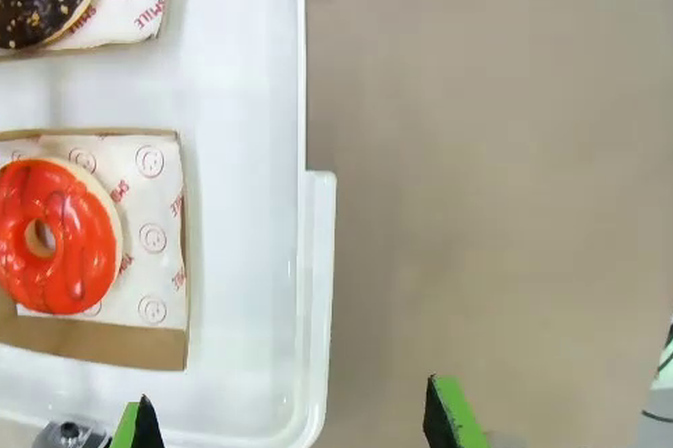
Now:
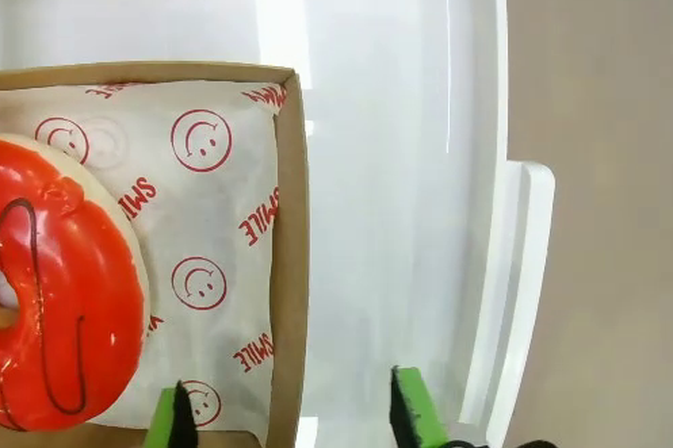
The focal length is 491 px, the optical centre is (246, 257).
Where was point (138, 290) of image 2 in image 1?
[113, 238]
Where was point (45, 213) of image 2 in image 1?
[69, 198]
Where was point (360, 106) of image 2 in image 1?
[232, 142]
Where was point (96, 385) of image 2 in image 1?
[90, 285]
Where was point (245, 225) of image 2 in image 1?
[172, 206]
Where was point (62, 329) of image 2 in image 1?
[75, 254]
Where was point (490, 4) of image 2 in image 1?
[300, 80]
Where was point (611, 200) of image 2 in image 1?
[421, 194]
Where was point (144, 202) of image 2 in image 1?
[123, 193]
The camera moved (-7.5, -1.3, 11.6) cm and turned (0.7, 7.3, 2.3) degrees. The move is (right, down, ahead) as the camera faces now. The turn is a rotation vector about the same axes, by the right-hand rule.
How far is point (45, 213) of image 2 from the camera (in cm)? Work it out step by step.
Match in image 1: (69, 198)
Lens distortion: too large to triangulate
Depth by eye ≈ 11.3 cm
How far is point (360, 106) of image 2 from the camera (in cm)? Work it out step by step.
Match in image 1: (232, 142)
Lens distortion: too large to triangulate
Depth by eye ≈ 13.4 cm
